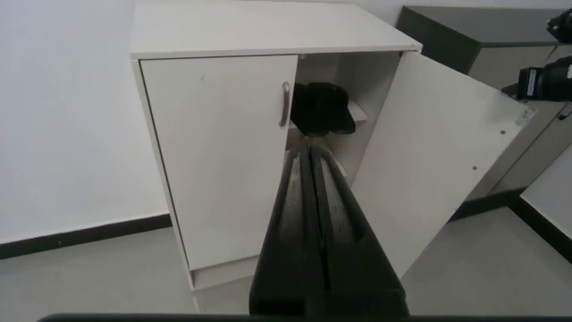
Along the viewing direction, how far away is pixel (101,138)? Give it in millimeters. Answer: 815 mm
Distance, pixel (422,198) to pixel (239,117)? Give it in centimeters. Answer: 47.9 cm
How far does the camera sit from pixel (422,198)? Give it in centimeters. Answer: 71.2 cm
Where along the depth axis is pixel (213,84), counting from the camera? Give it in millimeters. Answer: 491 mm
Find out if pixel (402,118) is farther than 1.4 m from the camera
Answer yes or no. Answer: no
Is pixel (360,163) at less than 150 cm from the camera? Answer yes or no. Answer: yes
